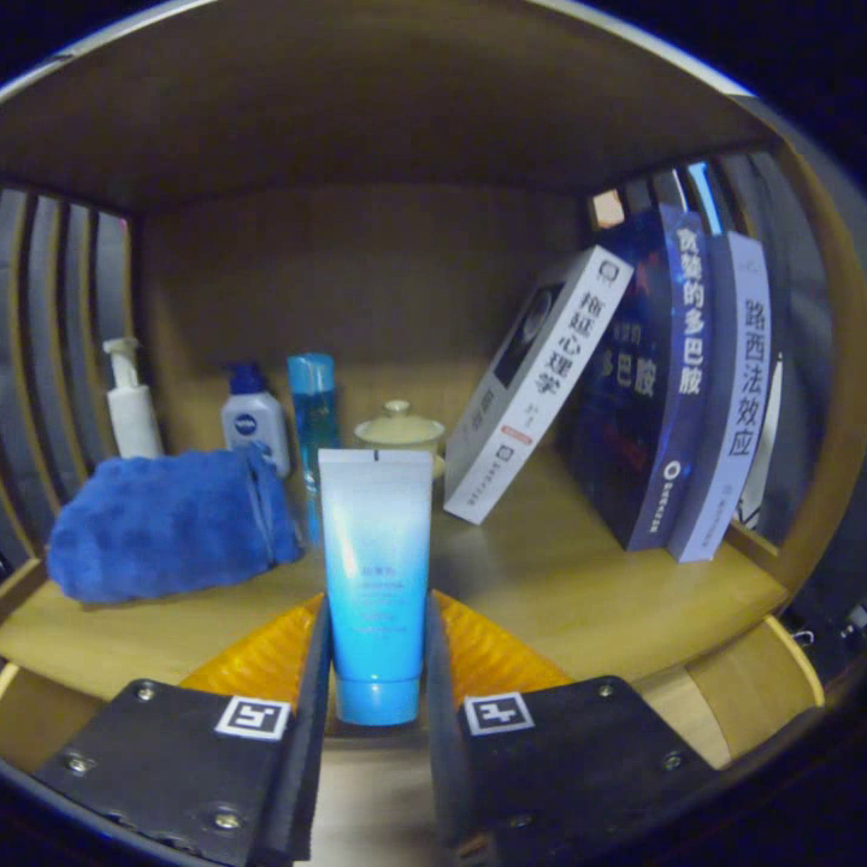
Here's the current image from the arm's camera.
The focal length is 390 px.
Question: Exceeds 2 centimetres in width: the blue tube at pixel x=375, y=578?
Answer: yes

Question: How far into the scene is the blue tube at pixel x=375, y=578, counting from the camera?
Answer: about 12.3 centimetres

